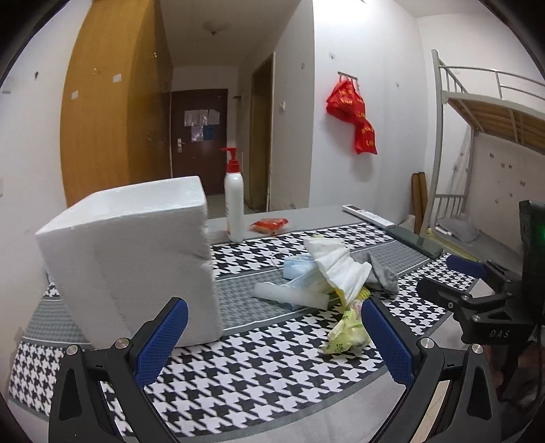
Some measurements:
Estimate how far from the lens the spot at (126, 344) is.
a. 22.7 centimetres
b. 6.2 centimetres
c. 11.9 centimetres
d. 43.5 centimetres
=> b. 6.2 centimetres
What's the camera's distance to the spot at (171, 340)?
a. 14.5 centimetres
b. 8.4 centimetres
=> b. 8.4 centimetres
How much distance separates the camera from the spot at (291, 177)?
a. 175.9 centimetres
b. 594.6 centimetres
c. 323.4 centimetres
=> a. 175.9 centimetres
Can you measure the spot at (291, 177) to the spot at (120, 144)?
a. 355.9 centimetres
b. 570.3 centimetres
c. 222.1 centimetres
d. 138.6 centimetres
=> d. 138.6 centimetres
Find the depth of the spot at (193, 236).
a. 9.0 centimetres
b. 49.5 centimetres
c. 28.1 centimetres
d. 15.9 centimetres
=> d. 15.9 centimetres
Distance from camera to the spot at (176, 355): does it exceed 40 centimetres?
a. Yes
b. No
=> b. No
